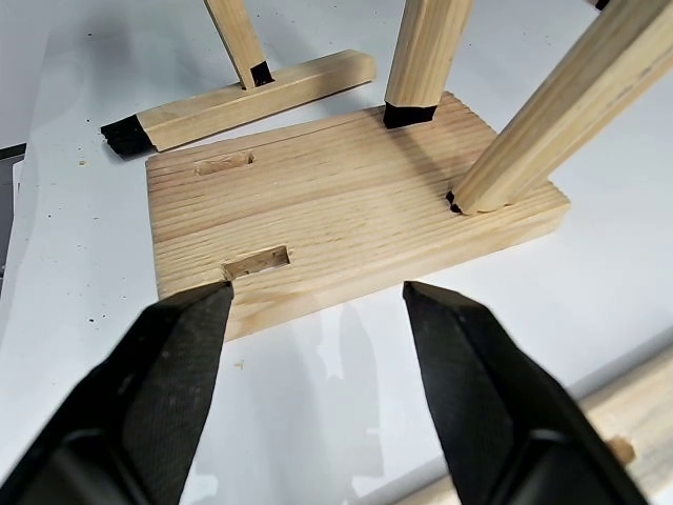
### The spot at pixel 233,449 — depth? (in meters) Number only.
0.140

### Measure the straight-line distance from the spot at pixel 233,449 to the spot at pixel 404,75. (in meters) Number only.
0.229

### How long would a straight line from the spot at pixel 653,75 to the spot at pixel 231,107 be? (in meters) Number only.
0.242

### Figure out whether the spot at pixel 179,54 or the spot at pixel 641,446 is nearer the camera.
spot at pixel 641,446

